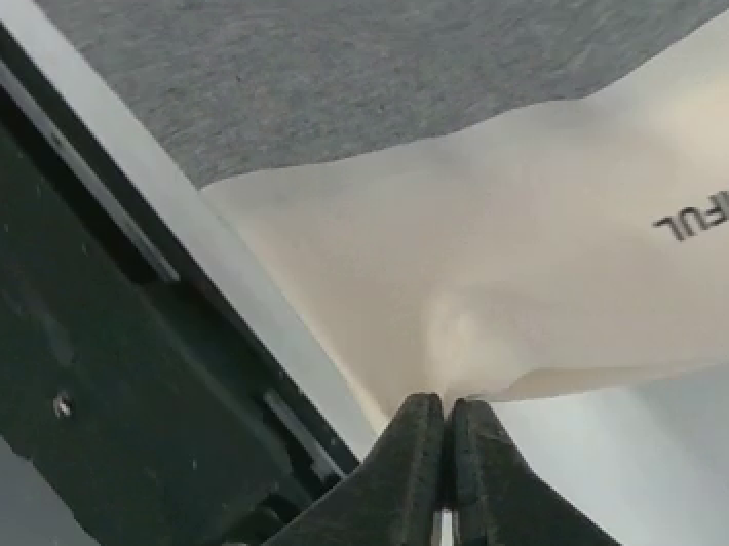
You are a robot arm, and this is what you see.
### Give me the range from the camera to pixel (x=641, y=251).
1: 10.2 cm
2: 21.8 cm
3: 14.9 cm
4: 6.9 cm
2

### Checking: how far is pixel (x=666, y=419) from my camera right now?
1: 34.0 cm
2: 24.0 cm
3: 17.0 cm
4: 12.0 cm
2

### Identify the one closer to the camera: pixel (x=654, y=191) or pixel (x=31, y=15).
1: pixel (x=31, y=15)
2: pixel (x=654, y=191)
2

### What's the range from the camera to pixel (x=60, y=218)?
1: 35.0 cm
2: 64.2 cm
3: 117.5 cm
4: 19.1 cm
1

